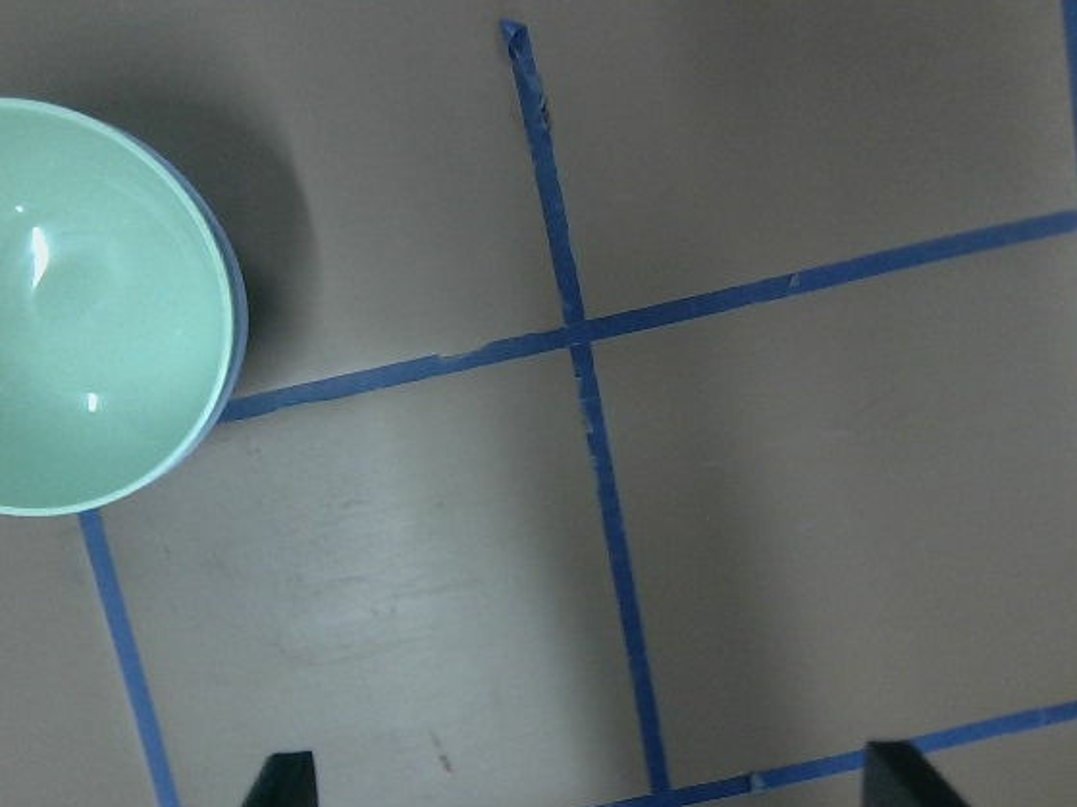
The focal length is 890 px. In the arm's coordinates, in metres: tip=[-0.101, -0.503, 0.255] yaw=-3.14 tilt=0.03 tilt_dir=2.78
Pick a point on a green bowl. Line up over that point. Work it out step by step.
Green bowl: at (70, 307)
Where the gripper would land: (528, 499)
Error right in the image ≈ -0.198 m
Error up in the image ≈ 0.092 m
Image right, in the arm's axes = (cos(yaw), sin(yaw)) = (cos(-3.14), sin(-3.14)) = (-1.000, -0.002)
Image up, in the arm's axes = (-sin(yaw), cos(yaw)) = (0.002, -1.000)
Move = error right × image right + error up × image up = -0.198 × (-1.000, -0.002) + 0.092 × (0.002, -1.000) = (0.198, -0.092) m
Target = tip + move = (-0.101, -0.503) + (0.198, -0.092) = (0.097, -0.595) m
Length of the move = √(0.198² + (-0.092)²) = 0.218 m
Already lined up (within 0.02 m)? 0.218 ≥ 0.02, so no
